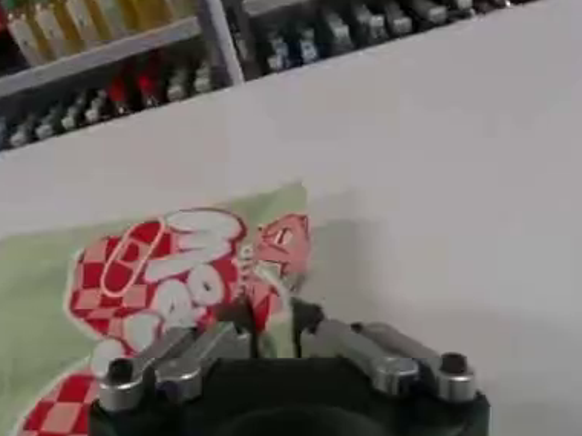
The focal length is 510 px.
Prompt: So how far away from us is pixel (152,65) in this picture (millimeters)? A rough figure will do. Tell me briefly.
Response: The distance between the lens and pixel (152,65) is 1294 millimeters.

Prompt: Distance of pixel (58,149) relative to pixel (414,146) (millimeters)? A rough figure will do. Answer in a sentence.
Response: In the real scene, pixel (414,146) and pixel (58,149) are separated by 344 millimeters, point to point.

Prompt: Distance of pixel (414,146) from the lens (millimeters)? A rough figure will do. Tell me briefly.
Response: The range from the camera to pixel (414,146) is 324 millimeters.

Prompt: Quick sanity check: pixel (357,60) more than 220 millimeters out from the camera?
Response: yep

Prompt: Which has the larger depth value, pixel (58,149) or pixel (523,164)? Answer in a sentence.
Response: Of the pair pixel (58,149) and pixel (523,164), the one farther out is pixel (58,149).

